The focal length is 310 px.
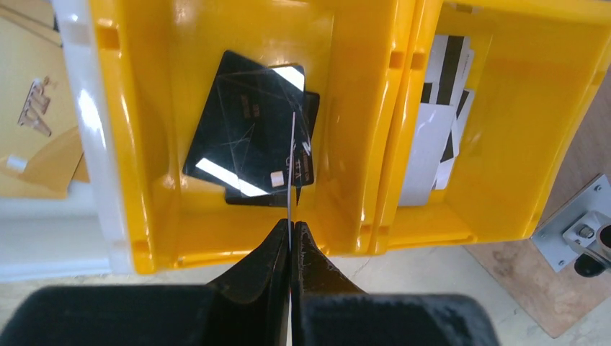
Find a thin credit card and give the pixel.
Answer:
[292, 166]

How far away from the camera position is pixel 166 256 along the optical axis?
0.557 ft

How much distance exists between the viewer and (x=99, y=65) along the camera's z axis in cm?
10.8

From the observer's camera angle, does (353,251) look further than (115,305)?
Yes

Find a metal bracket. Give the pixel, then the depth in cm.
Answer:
[576,231], 34.2 cm

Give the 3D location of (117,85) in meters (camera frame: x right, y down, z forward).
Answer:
(-0.071, -0.033, 0.112)

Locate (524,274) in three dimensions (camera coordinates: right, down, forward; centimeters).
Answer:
(26.1, 12.0, 37.4)

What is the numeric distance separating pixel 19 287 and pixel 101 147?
18.8 cm

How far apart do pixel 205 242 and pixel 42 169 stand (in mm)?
106

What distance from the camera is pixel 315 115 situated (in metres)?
0.211

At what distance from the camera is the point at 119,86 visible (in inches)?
4.44

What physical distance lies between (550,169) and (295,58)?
170 millimetres

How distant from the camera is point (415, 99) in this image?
5.56 inches

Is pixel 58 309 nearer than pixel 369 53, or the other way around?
pixel 58 309

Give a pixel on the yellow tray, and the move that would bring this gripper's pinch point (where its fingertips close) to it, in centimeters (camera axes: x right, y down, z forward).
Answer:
(375, 144), offset (3.9, -3.9, 0.1)

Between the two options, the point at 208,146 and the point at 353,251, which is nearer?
the point at 353,251

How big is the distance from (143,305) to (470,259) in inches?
15.20

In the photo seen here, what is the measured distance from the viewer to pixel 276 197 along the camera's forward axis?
0.228m

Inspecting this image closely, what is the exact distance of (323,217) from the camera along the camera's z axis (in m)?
0.223

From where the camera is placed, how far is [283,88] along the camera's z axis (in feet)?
0.639
